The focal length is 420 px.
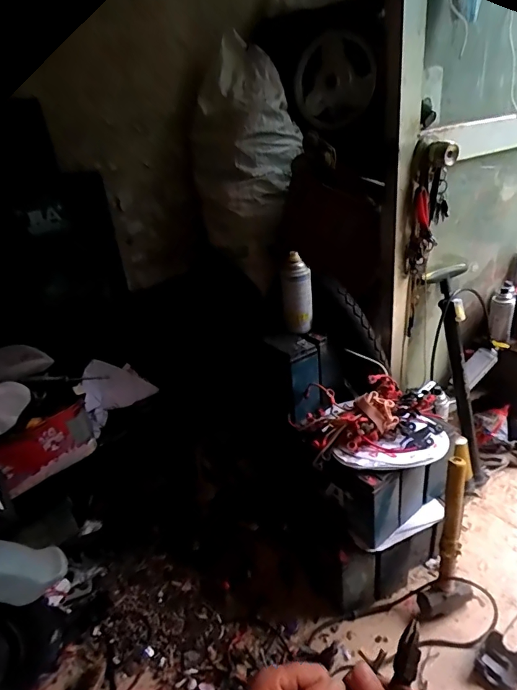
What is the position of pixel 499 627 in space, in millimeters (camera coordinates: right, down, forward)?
(477, 559, 824)

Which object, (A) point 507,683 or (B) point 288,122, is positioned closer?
(A) point 507,683

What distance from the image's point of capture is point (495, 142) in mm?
1014

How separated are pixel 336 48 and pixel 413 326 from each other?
34.73 inches

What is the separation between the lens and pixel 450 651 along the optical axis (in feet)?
2.612

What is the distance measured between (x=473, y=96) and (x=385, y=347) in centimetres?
59.9

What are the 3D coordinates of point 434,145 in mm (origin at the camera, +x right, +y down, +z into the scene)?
(365, -413, 862)

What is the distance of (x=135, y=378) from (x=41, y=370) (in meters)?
0.320

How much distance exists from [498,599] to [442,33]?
46.08 inches

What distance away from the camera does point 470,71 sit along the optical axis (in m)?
0.894

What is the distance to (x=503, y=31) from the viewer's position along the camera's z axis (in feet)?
2.953

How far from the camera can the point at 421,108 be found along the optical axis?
85.0 cm

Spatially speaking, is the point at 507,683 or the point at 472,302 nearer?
the point at 507,683

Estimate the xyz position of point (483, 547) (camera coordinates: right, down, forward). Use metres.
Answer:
(0.530, 0.476, 0.978)

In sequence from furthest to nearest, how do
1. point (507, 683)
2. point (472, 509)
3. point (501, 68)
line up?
1. point (472, 509)
2. point (501, 68)
3. point (507, 683)

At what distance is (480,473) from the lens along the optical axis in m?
1.128

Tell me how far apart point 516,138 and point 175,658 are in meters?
1.426

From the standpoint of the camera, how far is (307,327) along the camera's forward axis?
930 millimetres

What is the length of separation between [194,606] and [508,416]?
0.985 metres

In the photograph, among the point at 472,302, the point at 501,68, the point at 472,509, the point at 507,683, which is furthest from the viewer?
the point at 472,302

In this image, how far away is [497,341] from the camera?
1.200 meters

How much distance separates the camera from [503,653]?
76.8 cm

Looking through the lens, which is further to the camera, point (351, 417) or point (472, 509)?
point (472, 509)
